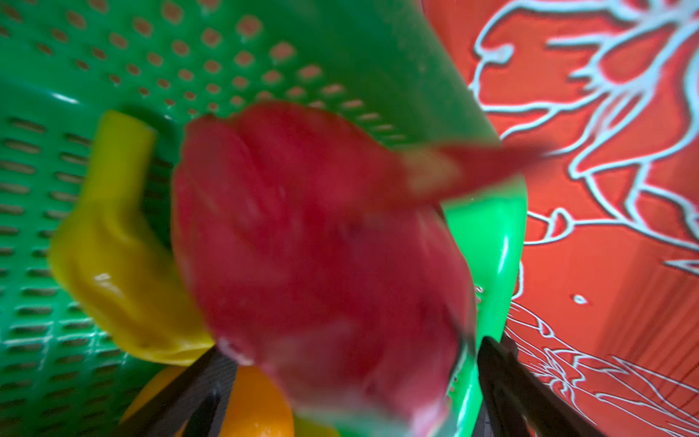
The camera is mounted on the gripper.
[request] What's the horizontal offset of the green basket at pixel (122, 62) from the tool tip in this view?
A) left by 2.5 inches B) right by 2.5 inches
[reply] A)
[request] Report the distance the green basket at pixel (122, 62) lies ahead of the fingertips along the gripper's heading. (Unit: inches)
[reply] 0.6 inches
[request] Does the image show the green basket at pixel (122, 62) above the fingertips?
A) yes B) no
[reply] A)
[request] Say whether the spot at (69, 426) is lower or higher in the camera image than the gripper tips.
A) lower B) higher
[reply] A)
